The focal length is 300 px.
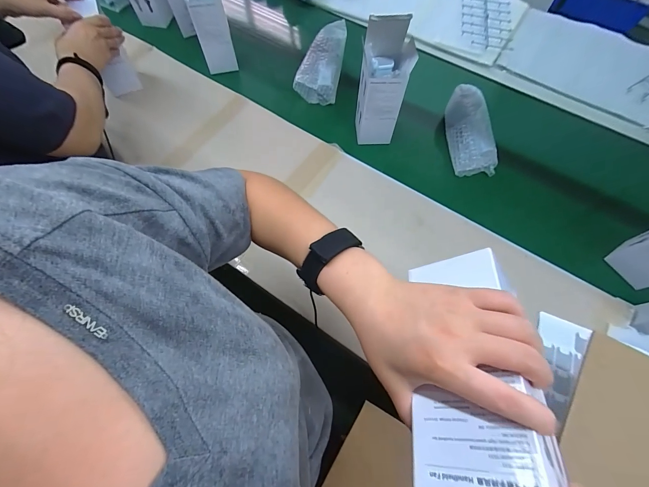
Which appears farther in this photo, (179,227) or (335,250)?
(335,250)

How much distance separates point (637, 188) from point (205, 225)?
0.950 m

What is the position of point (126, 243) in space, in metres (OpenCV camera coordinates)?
(-0.113, 0.000, 0.171)

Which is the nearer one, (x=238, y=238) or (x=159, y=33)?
(x=238, y=238)

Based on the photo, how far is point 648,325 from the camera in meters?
0.490

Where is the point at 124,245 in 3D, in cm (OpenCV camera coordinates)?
(-11.3, 0.1, 16.9)

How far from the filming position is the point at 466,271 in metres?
0.248

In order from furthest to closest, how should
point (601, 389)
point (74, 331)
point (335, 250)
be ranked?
1. point (601, 389)
2. point (335, 250)
3. point (74, 331)

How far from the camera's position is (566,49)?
814mm

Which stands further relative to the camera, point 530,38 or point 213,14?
point 530,38

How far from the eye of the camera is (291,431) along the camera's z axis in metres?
0.208

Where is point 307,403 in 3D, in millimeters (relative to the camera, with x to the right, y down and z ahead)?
(-20, 186, 346)

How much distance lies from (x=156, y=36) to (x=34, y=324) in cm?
102.9

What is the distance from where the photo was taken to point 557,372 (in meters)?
0.471

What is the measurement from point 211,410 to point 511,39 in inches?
41.87

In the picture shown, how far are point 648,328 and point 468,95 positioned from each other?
1.721 ft

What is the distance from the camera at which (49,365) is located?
13.5cm

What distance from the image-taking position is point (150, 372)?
0.524ft

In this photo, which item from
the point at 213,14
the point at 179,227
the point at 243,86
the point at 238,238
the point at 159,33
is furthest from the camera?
the point at 159,33

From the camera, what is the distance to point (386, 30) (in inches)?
20.45

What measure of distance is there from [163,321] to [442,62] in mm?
928

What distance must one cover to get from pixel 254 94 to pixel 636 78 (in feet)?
3.128

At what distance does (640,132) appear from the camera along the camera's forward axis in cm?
69.8
